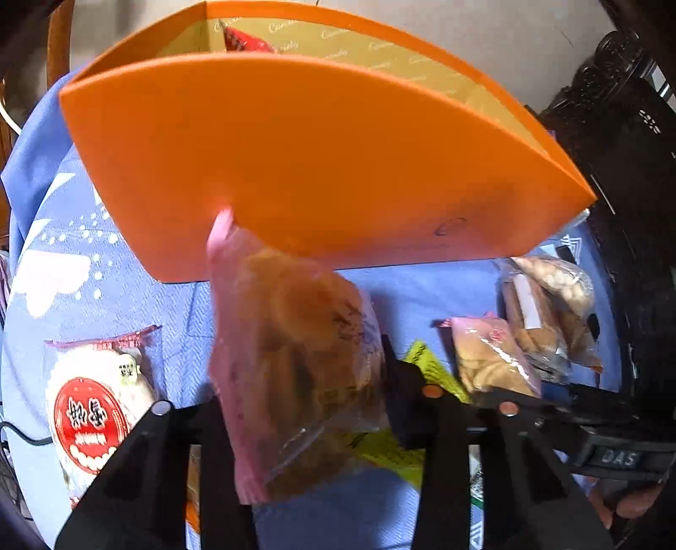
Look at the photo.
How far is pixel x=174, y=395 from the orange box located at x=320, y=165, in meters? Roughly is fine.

0.12

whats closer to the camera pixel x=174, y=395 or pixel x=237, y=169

pixel x=237, y=169

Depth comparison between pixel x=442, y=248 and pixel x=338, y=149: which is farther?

pixel x=442, y=248

